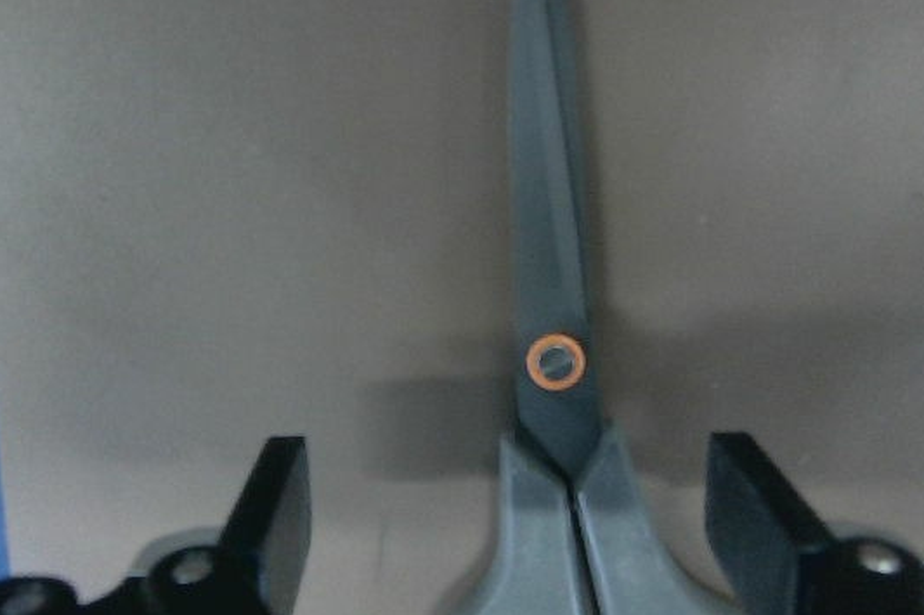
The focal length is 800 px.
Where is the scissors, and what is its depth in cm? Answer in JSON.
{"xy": [581, 577], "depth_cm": 15.8}
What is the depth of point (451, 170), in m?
0.148
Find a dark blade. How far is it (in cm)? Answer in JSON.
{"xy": [562, 421], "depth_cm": 15.3}
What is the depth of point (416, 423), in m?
0.158
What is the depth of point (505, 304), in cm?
15.3
